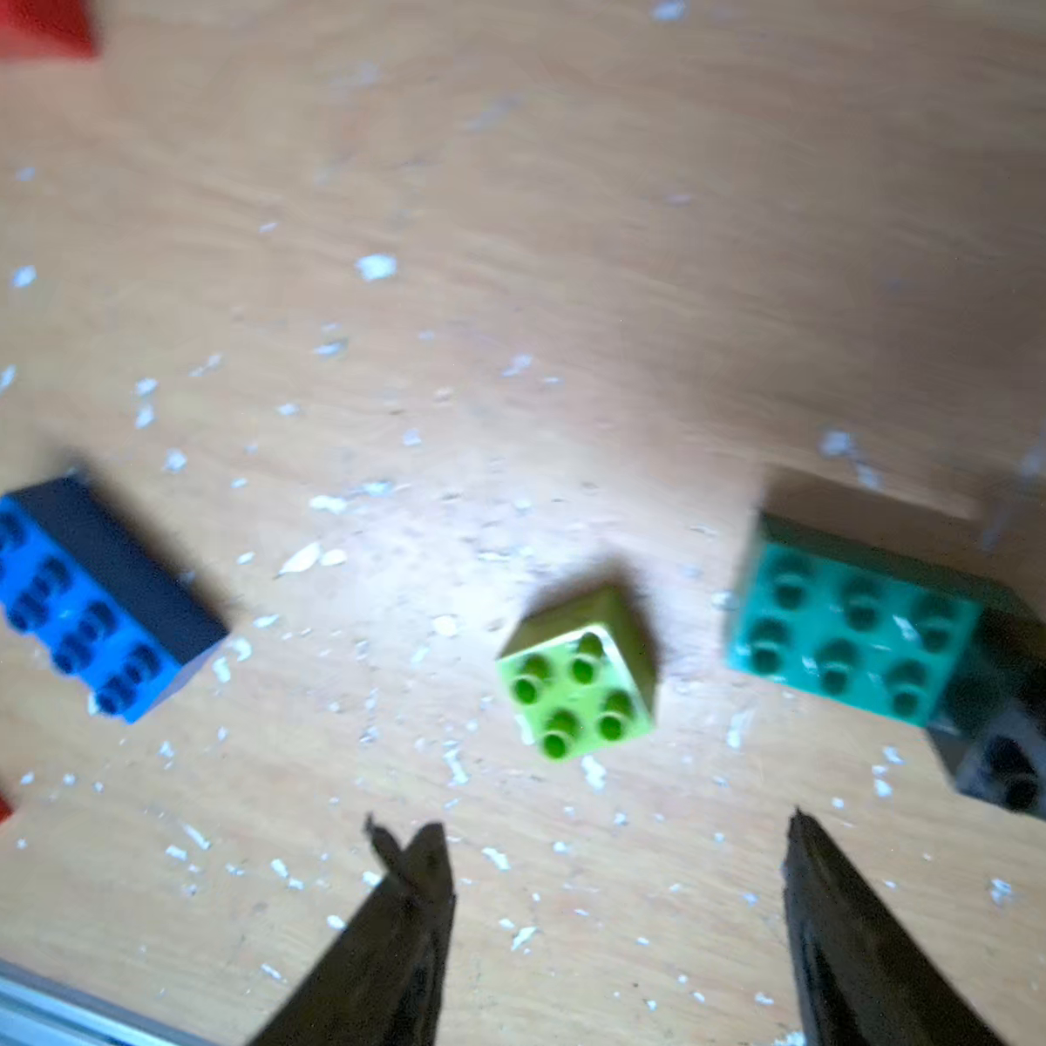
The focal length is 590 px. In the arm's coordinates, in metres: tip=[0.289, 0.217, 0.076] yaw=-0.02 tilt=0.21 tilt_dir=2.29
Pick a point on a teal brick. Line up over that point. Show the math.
Teal brick: at (857, 619)
Where the gripper would land: (638, 667)
Offset right in the image ≈ 0.048 m
Offset up in the image ≈ 0.019 m
Image right, in the arm's axes = (cos(yaw), sin(yaw)) = (cos(-0.02), sin(-0.02)) = (1.000, -0.020)
Image up, in the arm's axes = (-sin(yaw), cos(yaw)) = (0.020, 1.000)
Move = offset right × image right + offset up × image up = 0.048 × (1.000, -0.020) + 0.019 × (0.020, 1.000) = (0.048, 0.018) m
Target = tip + move = (0.289, 0.217) + (0.048, 0.018) = (0.337, 0.235) m
Length of the move = √(0.048² + 0.018²) = 0.051 m
Lined up already (within 0.02 m)? 0.051 ≥ 0.02, so no
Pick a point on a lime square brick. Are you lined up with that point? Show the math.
Lime square brick: at (578, 669)
Where the gripper would land: (638, 667)
Offset right in the image ≈ -0.014 m
Offset up in the image ≈ 0.001 m
Image right, in the arm's axes = (cos(yaw), sin(yaw)) = (cos(-0.02), sin(-0.02)) = (1.000, -0.020)
Image up, in the arm's axes = (-sin(yaw), cos(yaw)) = (0.020, 1.000)
Move = offset right × image right + offset up × image up = -0.014 × (1.000, -0.020) + 0.001 × (0.020, 1.000) = (-0.014, 0.001) m
Target = tip + move = (0.289, 0.217) + (-0.014, 0.001) = (0.275, 0.218) m
Length of the move = √((-0.014)² + 0.001²) = 0.014 m
Lined up (within 0.02 m)? 0.014 < 0.02, so yes
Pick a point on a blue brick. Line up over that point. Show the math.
Blue brick: at (78, 586)
Where the gripper would land: (638, 667)
Offset right in the image ≈ -0.156 m
Offset up in the image ≈ 0.011 m
Image right, in the arm's axes = (cos(yaw), sin(yaw)) = (cos(-0.02), sin(-0.02)) = (1.000, -0.020)
Image up, in the arm's axes = (-sin(yaw), cos(yaw)) = (0.020, 1.000)
Move = offset right × image right + offset up × image up = -0.156 × (1.000, -0.020) + 0.011 × (0.020, 1.000) = (-0.156, 0.014) m
Target = tip + move = (0.289, 0.217) + (-0.156, 0.014) = (0.133, 0.231) m
Length of the move = √((-0.156)² + 0.014²) = 0.157 m
Lined up already (within 0.02 m)? 0.157 ≥ 0.02, so no
